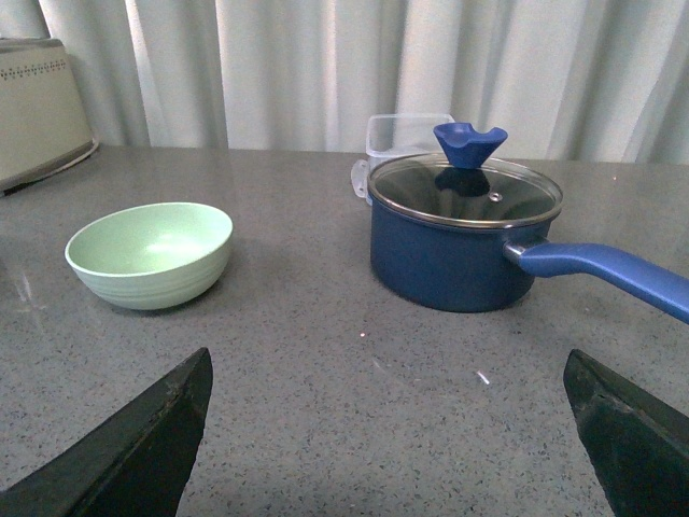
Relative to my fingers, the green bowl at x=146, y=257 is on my left.
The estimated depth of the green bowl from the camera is 41.9 centimetres.
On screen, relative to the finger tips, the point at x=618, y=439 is lower.
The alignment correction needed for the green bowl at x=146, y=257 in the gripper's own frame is 20.3 centimetres to the left and 13.5 centimetres down.
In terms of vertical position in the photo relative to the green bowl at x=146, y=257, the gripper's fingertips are further down.
